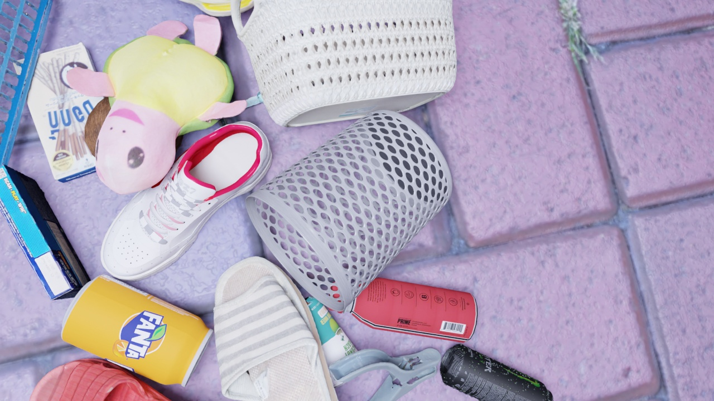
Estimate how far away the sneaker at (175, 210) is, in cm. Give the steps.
Edges: (107, 272), (258, 128)
Physical span across the view ≈ 23.6 cm
Span in the image = √((258 − 107)² + (272 − 128)²) = 209 px
Focal length ≈ 510 px
Distance from the camera = focal length × physical span ÷ span in the image = 510 × 23.6 ÷ 209 = 57.6 cm
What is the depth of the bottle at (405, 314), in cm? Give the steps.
Edges: (348, 306), (475, 327)
Physical span across the view ≈ 15.6 cm
Span in the image = √((475 − 348)² + (327 − 306)²) = 129 px
Distance from the camera = focal length × physical span ÷ span in the image = 510 × 15.6 ÷ 129 = 61.7 cm
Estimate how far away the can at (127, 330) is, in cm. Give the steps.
Edges: (73, 300), (200, 357)
Physical span across the view ≈ 15.3 cm
Span in the image = √((200 − 73)² + (357 − 300)²) = 139 px
Distance from the camera = focal length × physical span ÷ span in the image = 510 × 15.3 ÷ 139 = 56.1 cm
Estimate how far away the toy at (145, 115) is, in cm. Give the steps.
Edges: (92, 153), (245, 101)
Physical span across the view ≈ 17.7 cm
Span in the image = √((245 − 92)² + (153 − 101)²) = 162 px
Distance from the camera = focal length × physical span ÷ span in the image = 510 × 17.7 ÷ 162 = 55.7 cm
